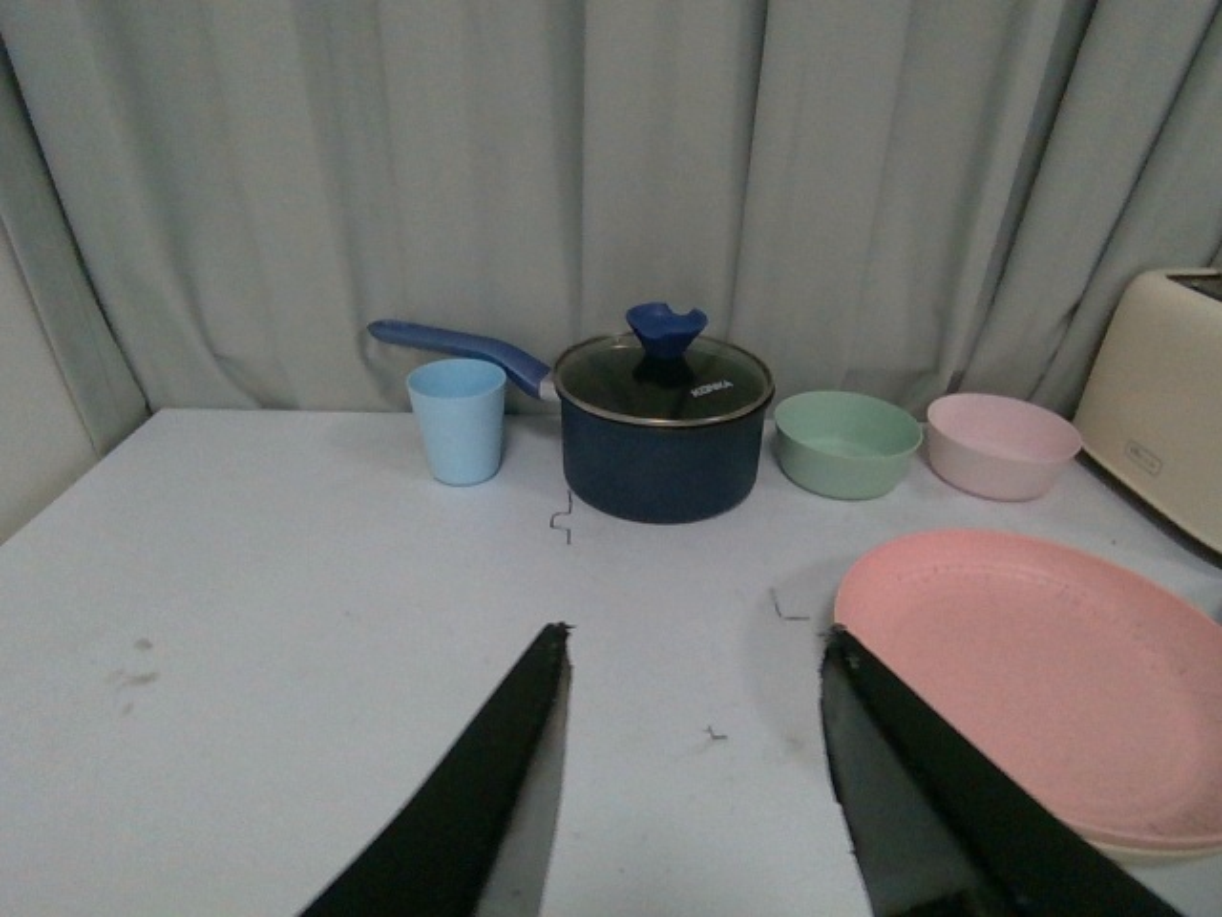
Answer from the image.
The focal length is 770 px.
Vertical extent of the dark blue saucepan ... 13.7 centimeters
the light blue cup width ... 6.4 centimeters
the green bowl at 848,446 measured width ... 11.2 centimeters
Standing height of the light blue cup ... 8.6 centimeters
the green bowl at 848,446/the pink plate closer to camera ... the pink plate
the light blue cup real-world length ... 10.1 centimeters
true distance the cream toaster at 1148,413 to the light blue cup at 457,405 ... 53.9 centimeters
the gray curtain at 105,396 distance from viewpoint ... 64.9 centimeters
